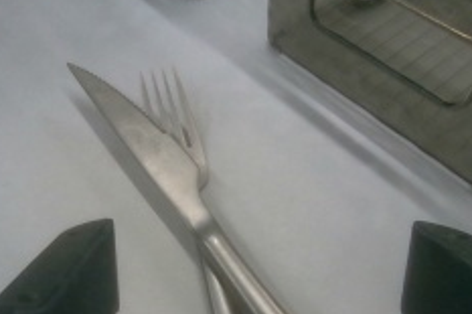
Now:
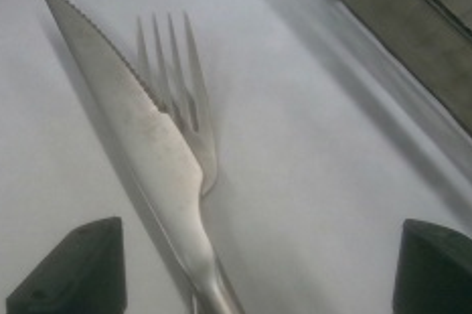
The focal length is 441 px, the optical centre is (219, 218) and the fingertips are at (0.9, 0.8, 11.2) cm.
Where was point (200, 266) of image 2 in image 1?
[204, 227]
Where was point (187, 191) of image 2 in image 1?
[188, 181]
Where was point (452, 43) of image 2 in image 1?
[367, 69]
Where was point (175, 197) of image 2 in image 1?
[180, 186]
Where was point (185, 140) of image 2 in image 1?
[183, 150]
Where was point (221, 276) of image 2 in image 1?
[222, 235]
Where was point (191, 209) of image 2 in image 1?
[193, 194]
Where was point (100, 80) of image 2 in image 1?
[116, 116]
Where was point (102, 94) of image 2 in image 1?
[118, 125]
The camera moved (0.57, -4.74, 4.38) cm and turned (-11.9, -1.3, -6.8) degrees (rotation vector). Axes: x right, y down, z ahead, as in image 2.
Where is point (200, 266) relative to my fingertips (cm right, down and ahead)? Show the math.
Match in image 1: (204, 227)
Lens distortion: small
Without the rotation = (204, 227) rotated by (11.9, 1.3, 6.8) degrees = (218, 133)
Disparity in y = 133 - 266 = -133 px
Pixels from centre = 133 - 218 = -85 px
Depth = (focal length × move down - pixels from centre × move ahead) / disparity = (441 × (-4.74) - (-85) × 4.38) / (-133) = (-2090.34 - (-372.3)) / (-133) = -1718.04 / (-133) = 12.9 cm
Right of the camera = (x - centre x) × depth / focal length = (200 - 219) × 12.9 / 441 = -0.6 cm
Down from the camera = (y - centre y) × depth / focal length = (266 - 218) × 12.9 / 441 = 1.4 cm
Offset = (right, down, depth) - fingertips = (-0.6, 1.4, 12.9) - (0.9, 0.8, 11.2) = (-1.5, 0.6, 1.7) cm
Would closing now pinch that exact spot? maybe
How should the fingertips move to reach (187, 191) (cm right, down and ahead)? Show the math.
Match in image 1: (188, 181)
Lens distortion: small
Without the rotation = (188, 181) rotated by (11.9, 1.3, 6.8) degrees = (207, 83)
Disparity in y = 83 - 191 = -108 px
Pixels from centre = 83 - 218 = -135 px
Depth = (focal length × move down - pixels from centre × move ahead) / disparity = (441 × (-4.74) - (-135) × 4.38) / (-108) = (-2090.34 - (-591.3)) / (-108) = -1499.04 / (-108) = 13.9 cm
Right of the camera = (x - centre x) × depth / focal length = (187 - 219) × 13.9 / 441 = -1.0 cm
Down from the camera = (y - centre y) × depth / focal length = (191 - 218) × 13.9 / 441 = -0.9 cm
Offset = (right, down, depth) - fingertips = (-1.0, -0.9, 13.9) - (0.9, 0.8, 11.2) = (-1.9, -1.7, 2.7) cm
Would closing now pinch that exact spot? no
